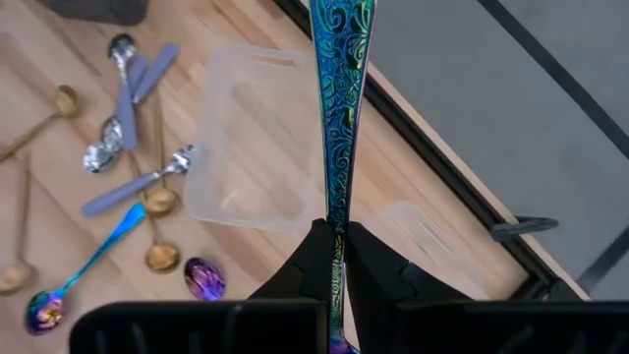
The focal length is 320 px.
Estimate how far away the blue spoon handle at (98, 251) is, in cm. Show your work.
Physical span ≈ 13.6 cm
Edges: (60, 290), (143, 207)
Span in the image = √((143 − 60)² + (290 − 207)²) = 117 px
Depth = focal length × physical span ÷ span in the image = 320 × 13.6 ÷ 117 = 37.2 cm
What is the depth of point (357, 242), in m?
0.090
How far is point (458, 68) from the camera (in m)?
1.337
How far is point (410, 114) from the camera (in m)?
0.423
